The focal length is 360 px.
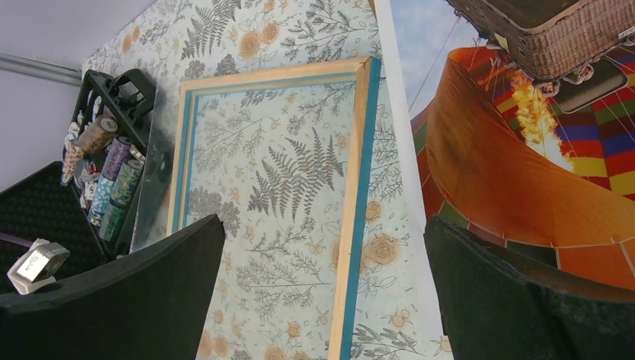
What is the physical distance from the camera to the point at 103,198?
587mm

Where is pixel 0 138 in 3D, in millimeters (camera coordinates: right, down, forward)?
(-687, -90, 775)

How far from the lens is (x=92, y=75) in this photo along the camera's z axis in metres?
0.681

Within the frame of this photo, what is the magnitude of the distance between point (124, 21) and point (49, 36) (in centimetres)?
17.4

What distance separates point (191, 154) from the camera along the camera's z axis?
55.1 centimetres

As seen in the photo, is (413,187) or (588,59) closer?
(588,59)

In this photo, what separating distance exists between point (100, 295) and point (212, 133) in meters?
0.475

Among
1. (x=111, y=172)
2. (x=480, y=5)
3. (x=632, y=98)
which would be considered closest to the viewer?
(x=632, y=98)

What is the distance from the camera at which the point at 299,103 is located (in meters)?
0.421

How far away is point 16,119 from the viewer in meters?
0.801

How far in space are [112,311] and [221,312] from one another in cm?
45.5

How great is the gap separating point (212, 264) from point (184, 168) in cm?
44.9

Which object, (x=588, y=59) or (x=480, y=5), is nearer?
(x=588, y=59)

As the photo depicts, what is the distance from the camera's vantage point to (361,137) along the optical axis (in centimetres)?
35.2

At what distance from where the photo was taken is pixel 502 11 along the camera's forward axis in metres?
0.283

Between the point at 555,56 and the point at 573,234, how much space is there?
0.433ft

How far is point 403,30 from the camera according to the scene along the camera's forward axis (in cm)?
33.8

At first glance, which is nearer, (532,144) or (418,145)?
(532,144)

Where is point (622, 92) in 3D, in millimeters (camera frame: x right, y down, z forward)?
(208, -60, 234)

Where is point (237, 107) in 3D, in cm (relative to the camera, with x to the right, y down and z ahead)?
(-11.0, -10.1, 49.3)

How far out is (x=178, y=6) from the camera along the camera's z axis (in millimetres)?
603

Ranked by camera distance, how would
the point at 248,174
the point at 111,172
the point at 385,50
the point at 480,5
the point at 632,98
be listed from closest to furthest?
1. the point at 632,98
2. the point at 480,5
3. the point at 385,50
4. the point at 248,174
5. the point at 111,172

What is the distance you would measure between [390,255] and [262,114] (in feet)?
0.794
